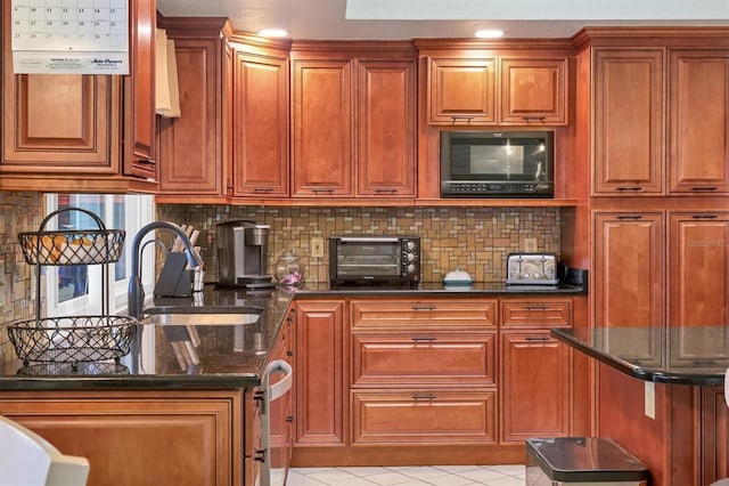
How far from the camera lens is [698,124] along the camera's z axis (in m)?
4.43

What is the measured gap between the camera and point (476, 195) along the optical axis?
4625 mm

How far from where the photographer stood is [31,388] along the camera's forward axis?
194 cm

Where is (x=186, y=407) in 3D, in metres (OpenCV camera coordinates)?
(-0.43, 0.40, 1.98)

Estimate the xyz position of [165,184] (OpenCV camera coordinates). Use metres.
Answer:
(-1.03, -0.31, 4.27)

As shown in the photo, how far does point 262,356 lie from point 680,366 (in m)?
1.15

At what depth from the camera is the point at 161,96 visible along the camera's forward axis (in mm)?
3875

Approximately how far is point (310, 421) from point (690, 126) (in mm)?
2586

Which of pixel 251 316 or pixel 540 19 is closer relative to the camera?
pixel 251 316

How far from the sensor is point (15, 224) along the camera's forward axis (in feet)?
8.09

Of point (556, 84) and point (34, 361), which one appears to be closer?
point (34, 361)

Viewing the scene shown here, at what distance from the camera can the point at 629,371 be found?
225 cm

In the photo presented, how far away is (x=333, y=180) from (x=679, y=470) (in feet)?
8.89

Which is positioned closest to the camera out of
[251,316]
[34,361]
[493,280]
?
[34,361]

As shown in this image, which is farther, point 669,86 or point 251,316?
point 669,86

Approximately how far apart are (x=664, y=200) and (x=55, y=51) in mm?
3342

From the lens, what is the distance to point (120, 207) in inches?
157

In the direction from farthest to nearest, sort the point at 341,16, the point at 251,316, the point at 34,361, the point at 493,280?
the point at 493,280 → the point at 341,16 → the point at 251,316 → the point at 34,361

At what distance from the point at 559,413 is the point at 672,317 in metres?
0.80

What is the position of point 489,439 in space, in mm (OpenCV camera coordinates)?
(664, 1046, 4371)

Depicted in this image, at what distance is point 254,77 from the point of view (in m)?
4.52

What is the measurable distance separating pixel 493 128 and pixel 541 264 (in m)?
0.81

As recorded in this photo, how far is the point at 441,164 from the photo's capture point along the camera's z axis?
4.61 m
